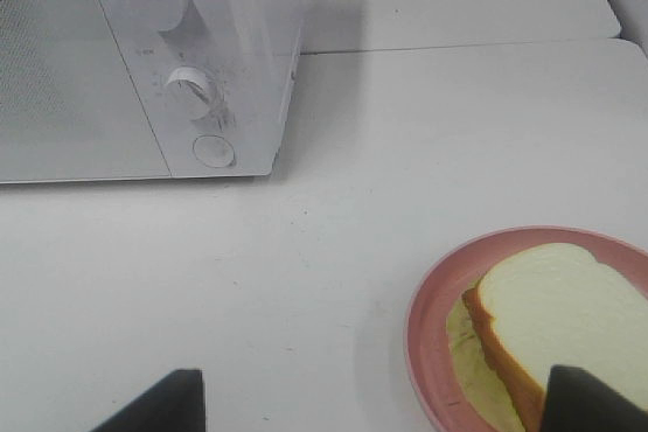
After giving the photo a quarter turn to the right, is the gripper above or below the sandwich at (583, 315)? above
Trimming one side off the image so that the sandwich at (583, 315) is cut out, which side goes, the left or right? right
